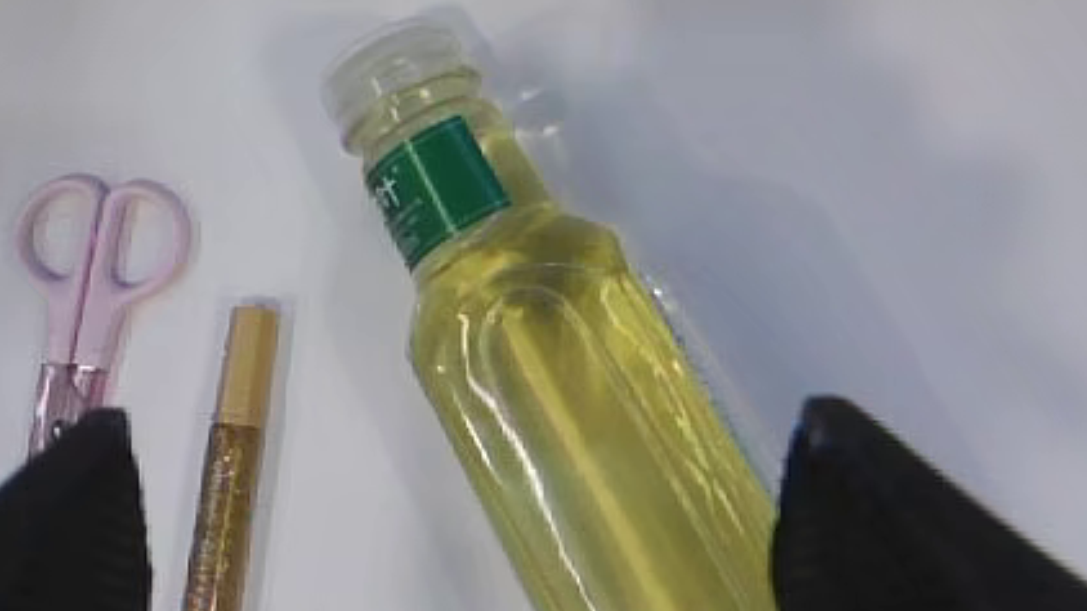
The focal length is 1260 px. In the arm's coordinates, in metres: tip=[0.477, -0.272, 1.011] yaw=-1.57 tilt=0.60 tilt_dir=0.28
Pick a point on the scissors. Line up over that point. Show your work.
Scissors: at (91, 297)
Where the gripper would land: (579, 388)
Error right in the image ≈ -0.143 m
Error up in the image ≈ 0.026 m
Image right, in the arm's axes = (cos(yaw), sin(yaw)) = (cos(-1.57), sin(-1.57)) = (0.001, -1.000)
Image up, in the arm's axes = (-sin(yaw), cos(yaw)) = (1.000, 0.001)
Move = error right × image right + error up × image up = -0.143 × (0.001, -1.000) + 0.026 × (1.000, 0.001) = (0.026, 0.143) m
New position = tip + move = (0.477, -0.272) + (0.026, 0.143) = (0.503, -0.129) m
Length of the move = √(0.026² + 0.143²) = 0.145 m
Lined up to begin with (within 0.02 m)? 0.145 ≥ 0.02, so no
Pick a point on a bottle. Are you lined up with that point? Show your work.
Bottle: at (619, 491)
Where the gripper would land: (579, 388)
Error right in the image ≈ 0.009 m
Error up in the image ≈ -0.022 m
Image right, in the arm's axes = (cos(yaw), sin(yaw)) = (cos(-1.57), sin(-1.57)) = (0.001, -1.000)
Image up, in the arm's axes = (-sin(yaw), cos(yaw)) = (1.000, 0.001)
Move = error right × image right + error up × image up = 0.009 × (0.001, -1.000) + (-0.022) × (1.000, 0.001) = (-0.022, -0.009) m
New position = tip + move = (0.477, -0.272) + (-0.022, -0.009) = (0.455, -0.281) m
Length of the move = √((-0.022)² + (-0.009)²) = 0.024 m
Lined up (within 0.02 m)? 0.024 ≥ 0.02, so no
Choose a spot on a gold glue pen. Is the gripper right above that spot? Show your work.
Gold glue pen: at (217, 568)
Where the gripper would land: (579, 388)
Error right in the image ≈ -0.099 m
Error up in the image ≈ -0.047 m
Image right, in the arm's axes = (cos(yaw), sin(yaw)) = (cos(-1.57), sin(-1.57)) = (0.001, -1.000)
Image up, in the arm's axes = (-sin(yaw), cos(yaw)) = (1.000, 0.001)
Move = error right × image right + error up × image up = -0.099 × (0.001, -1.000) + (-0.047) × (1.000, 0.001) = (-0.047, 0.099) m
New position = tip + move = (0.477, -0.272) + (-0.047, 0.099) = (0.430, -0.173) m
Length of the move = √((-0.047)² + 0.099²) = 0.110 m
Lined up (within 0.02 m)? 0.110 ≥ 0.02, so no
